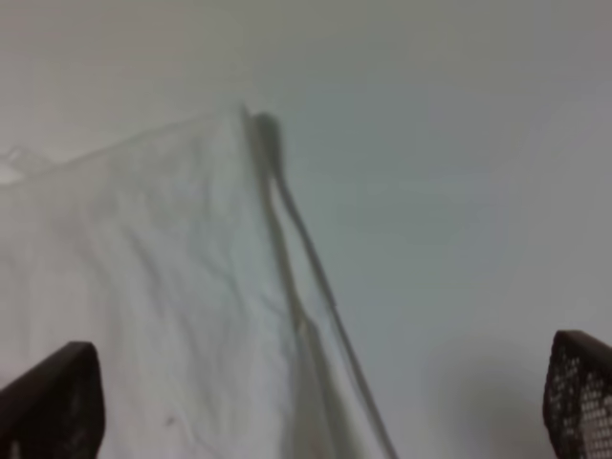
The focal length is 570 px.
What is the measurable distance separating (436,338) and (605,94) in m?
0.134

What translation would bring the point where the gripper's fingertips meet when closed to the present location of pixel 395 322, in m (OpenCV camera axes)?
(0.035, 0.008, 0.129)

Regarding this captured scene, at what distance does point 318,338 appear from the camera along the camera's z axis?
25.3 cm

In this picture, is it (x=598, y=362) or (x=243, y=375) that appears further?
(x=243, y=375)

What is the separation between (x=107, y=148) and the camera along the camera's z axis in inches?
10.90

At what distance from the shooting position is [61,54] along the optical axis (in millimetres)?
291

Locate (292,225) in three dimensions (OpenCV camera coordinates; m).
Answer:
(-0.006, -0.004, 0.264)

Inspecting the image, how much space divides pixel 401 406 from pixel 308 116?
0.137m

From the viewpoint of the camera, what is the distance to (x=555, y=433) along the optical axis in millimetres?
118

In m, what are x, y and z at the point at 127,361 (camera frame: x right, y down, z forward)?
(-0.078, 0.057, 0.256)

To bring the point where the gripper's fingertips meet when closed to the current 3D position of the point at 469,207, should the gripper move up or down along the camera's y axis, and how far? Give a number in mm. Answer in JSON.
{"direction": "up", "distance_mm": 42}

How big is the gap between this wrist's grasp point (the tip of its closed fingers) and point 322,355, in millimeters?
134

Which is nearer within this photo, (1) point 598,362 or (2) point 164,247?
(1) point 598,362

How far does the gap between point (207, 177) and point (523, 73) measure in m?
0.154

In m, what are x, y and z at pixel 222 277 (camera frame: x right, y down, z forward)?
(-0.037, 0.020, 0.261)

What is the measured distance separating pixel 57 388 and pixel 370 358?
16.6cm

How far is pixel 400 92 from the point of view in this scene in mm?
271

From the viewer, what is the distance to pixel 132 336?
10.19 inches

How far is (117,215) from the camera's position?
272 millimetres

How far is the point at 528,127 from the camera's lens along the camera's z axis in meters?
0.261

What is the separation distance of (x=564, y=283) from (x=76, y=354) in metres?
0.206

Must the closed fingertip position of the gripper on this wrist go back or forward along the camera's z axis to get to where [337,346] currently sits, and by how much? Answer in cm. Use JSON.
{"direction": "forward", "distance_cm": 13.0}

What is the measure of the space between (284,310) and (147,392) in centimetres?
6.9

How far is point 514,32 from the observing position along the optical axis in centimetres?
27.1
